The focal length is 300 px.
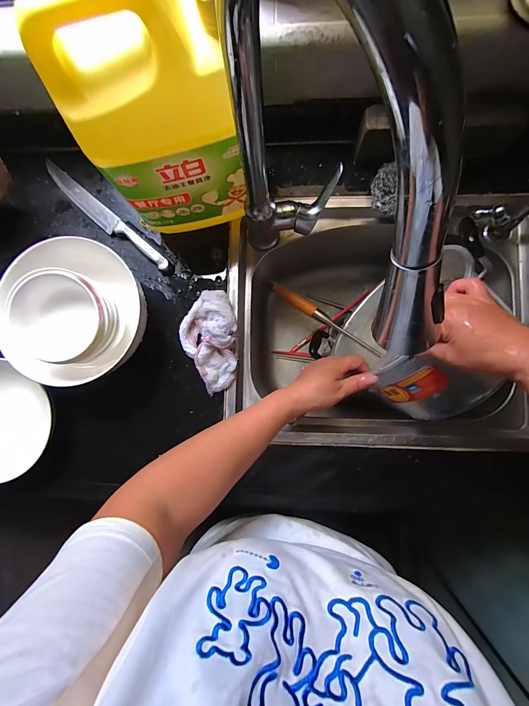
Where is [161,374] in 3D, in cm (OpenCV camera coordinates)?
(-16.3, 3.3, 47.7)

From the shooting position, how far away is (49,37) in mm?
244

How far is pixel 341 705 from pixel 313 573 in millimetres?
78

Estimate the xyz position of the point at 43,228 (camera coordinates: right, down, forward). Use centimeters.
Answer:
(-36.9, -20.8, 50.5)

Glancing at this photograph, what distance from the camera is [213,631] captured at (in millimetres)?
188

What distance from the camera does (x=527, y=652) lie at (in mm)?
564

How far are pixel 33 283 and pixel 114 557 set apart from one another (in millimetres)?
326

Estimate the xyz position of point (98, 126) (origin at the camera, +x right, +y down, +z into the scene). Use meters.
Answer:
(-0.161, -0.221, 0.294)

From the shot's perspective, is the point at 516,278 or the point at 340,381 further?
the point at 516,278

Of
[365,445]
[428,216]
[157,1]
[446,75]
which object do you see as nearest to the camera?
[446,75]

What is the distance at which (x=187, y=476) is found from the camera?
0.311m

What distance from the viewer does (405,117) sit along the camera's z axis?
0.123 metres

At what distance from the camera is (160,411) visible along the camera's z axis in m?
0.467

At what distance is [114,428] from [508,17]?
2.427 feet

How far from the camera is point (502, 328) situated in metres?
0.294

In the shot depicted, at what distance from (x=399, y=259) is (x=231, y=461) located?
267mm

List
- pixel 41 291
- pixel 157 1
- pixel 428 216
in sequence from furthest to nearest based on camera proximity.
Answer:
pixel 41 291 > pixel 157 1 > pixel 428 216

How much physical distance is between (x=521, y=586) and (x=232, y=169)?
2.906 ft

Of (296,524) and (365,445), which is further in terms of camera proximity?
(365,445)

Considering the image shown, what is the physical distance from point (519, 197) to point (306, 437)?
0.481m

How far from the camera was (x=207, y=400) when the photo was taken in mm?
478

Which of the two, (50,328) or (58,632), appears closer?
(58,632)

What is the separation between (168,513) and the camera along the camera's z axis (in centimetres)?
29.1
